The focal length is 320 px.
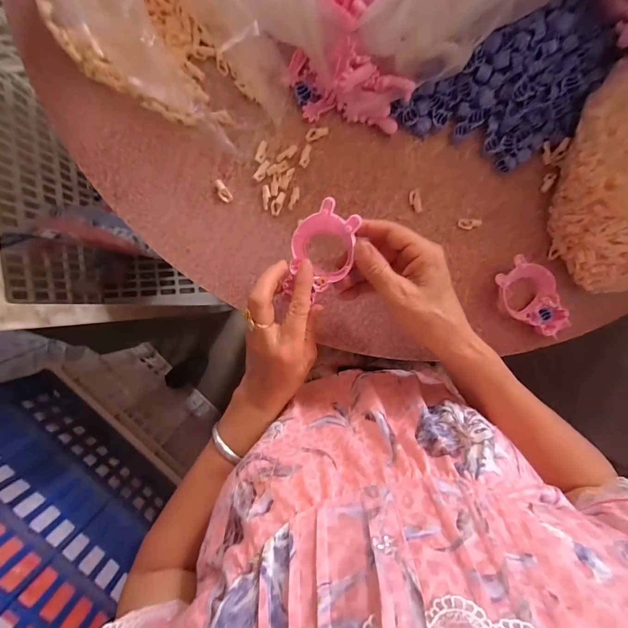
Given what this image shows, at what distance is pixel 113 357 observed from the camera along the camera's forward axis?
855mm

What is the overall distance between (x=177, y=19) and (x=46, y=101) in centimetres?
16.2

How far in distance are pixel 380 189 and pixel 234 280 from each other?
19.3cm

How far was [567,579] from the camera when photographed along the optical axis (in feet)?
0.506

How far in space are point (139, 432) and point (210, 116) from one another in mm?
671

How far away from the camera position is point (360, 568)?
17.0 centimetres

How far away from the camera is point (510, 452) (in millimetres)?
256

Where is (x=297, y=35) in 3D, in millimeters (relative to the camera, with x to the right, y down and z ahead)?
(-16, -259, 302)

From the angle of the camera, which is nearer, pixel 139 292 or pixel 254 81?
pixel 254 81

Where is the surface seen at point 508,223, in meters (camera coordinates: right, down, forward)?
(0.227, -0.105, 0.378)

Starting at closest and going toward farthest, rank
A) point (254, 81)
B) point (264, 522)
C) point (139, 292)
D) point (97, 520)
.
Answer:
point (264, 522) → point (254, 81) → point (97, 520) → point (139, 292)

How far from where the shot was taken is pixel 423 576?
156 millimetres

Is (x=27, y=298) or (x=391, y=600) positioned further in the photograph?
(x=27, y=298)

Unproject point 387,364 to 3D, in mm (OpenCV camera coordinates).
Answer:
(91, 62, 399)

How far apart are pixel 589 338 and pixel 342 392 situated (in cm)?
47.0

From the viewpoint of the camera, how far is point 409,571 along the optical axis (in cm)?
15.8

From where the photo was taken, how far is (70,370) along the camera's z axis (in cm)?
73.7

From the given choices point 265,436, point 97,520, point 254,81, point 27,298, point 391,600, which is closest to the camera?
point 391,600

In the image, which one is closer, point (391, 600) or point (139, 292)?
point (391, 600)

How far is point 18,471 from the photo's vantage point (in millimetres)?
484

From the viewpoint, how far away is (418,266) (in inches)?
10.39

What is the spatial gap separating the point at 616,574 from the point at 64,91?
57.4 centimetres

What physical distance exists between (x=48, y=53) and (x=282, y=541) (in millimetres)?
492
